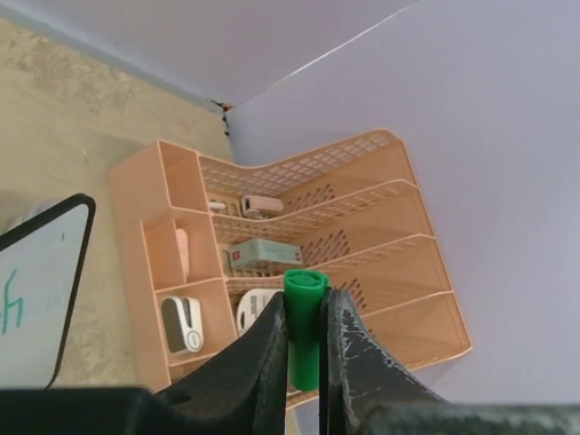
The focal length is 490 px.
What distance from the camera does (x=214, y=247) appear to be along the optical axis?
580 millimetres

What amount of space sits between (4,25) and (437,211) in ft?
1.903

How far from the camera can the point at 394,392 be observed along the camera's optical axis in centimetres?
7.8

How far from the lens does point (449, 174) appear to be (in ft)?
2.309

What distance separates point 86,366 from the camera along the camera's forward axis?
1.620 feet

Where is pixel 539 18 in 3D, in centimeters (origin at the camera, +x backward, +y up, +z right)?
(-65.4, 27.9, 35.0)

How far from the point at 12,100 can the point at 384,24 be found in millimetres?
547

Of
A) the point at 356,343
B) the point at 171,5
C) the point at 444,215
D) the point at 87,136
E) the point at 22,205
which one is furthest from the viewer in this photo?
the point at 444,215

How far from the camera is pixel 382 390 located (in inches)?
3.07

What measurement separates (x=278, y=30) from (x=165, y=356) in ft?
1.643

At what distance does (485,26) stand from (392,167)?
247 millimetres

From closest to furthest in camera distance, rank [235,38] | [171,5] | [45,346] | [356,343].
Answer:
[356,343], [45,346], [171,5], [235,38]

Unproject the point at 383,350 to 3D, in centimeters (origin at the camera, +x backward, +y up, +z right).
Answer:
(-9.9, -2.7, 1.9)

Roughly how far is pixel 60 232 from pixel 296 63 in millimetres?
628

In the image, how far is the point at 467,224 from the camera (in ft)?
2.233

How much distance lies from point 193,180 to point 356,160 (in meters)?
0.275

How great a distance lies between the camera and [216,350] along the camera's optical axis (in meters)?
0.552

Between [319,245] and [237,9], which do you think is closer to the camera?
[237,9]

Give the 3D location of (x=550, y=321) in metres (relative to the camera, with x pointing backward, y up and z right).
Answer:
(-0.604, -0.135, 0.339)

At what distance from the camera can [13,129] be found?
526 mm

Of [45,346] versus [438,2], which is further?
[438,2]

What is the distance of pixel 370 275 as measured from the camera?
0.739 metres

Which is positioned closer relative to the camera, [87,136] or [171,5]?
[87,136]
